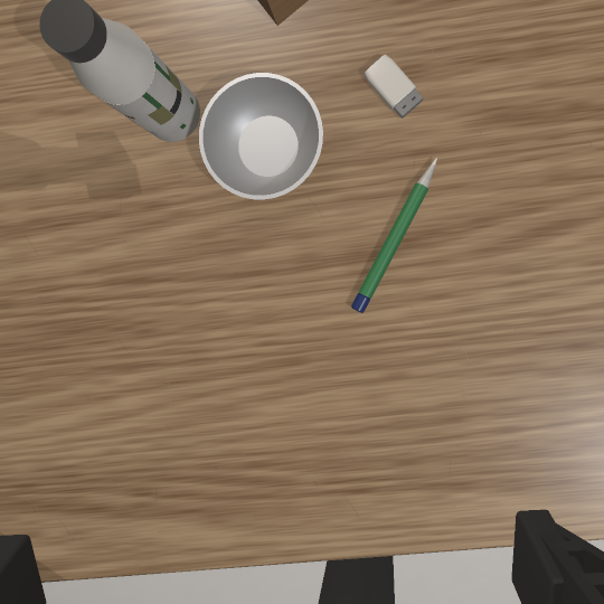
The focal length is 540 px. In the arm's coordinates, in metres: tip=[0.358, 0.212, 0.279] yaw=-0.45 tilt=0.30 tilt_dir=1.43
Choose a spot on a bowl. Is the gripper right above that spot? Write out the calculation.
Bowl: at (261, 135)
Going straight down, the gripper lands at: (355, 360)
Error right in the image ≈ -0.065 m
Error up in the image ≈ 0.175 m
Image right, in the arm's axes = (cos(yaw), sin(yaw)) = (cos(-0.45), sin(-0.45)) = (0.900, -0.435)
Image up, in the arm's axes = (-sin(yaw), cos(yaw)) = (0.435, 0.900)
Move = error right × image right + error up × image up = -0.065 × (0.900, -0.435) + 0.175 × (0.435, 0.900) = (0.018, 0.186) m
Goal = tip + move = (0.358, 0.212) + (0.018, 0.186) = (0.376, 0.398) m
Distance to move = √(0.018² + 0.186²) = 0.187 m
Lined up (within 0.02 m)? 0.187 ≥ 0.02, so no
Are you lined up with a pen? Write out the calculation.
Pen: at (393, 241)
Going straight down, the gripper lands at: (355, 360)
Error right in the image ≈ 0.032 m
Error up in the image ≈ 0.090 m
Image right, in the arm's axes = (cos(yaw), sin(yaw)) = (cos(-0.45), sin(-0.45)) = (0.900, -0.435)
Image up, in the arm's axes = (-sin(yaw), cos(yaw)) = (0.435, 0.900)
Move = error right × image right + error up × image up = 0.032 × (0.900, -0.435) + 0.090 × (0.435, 0.900) = (0.068, 0.067) m
Goal = tip + move = (0.358, 0.212) + (0.068, 0.067) = (0.426, 0.279) m
Distance to move = √(0.068² + 0.067²) = 0.095 m
Lined up (within 0.02 m)? 0.095 ≥ 0.02, so no
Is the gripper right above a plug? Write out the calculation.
Plug: at (393, 86)
Going straight down, the gripper lands at: (355, 360)
Error right in the image ≈ 0.037 m
Error up in the image ≈ 0.203 m
Image right, in the arm's axes = (cos(yaw), sin(yaw)) = (cos(-0.45), sin(-0.45)) = (0.900, -0.435)
Image up, in the arm's axes = (-sin(yaw), cos(yaw)) = (0.435, 0.900)
Move = error right × image right + error up × image up = 0.037 × (0.900, -0.435) + 0.203 × (0.435, 0.900) = (0.122, 0.167) m
Goal = tip + move = (0.358, 0.212) + (0.122, 0.167) = (0.480, 0.379) m
Distance to move = √(0.122² + 0.167²) = 0.207 m
Lined up (within 0.02 m)? 0.207 ≥ 0.02, so no
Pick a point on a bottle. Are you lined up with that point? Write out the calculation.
Bottle: at (120, 69)
Going straight down, the gripper lands at: (355, 360)
Error right in the image ≈ -0.122 m
Error up in the image ≈ 0.186 m
Image right, in the arm's axes = (cos(yaw), sin(yaw)) = (cos(-0.45), sin(-0.45)) = (0.900, -0.435)
Image up, in the arm's axes = (-sin(yaw), cos(yaw)) = (0.435, 0.900)
Move = error right × image right + error up × image up = -0.122 × (0.900, -0.435) + 0.186 × (0.435, 0.900) = (-0.029, 0.220) m
Goal = tip + move = (0.358, 0.212) + (-0.029, 0.220) = (0.329, 0.432) m
Distance to move = √((-0.029)² + 0.220²) = 0.222 m
Lined up (within 0.02 m)? 0.222 ≥ 0.02, so no
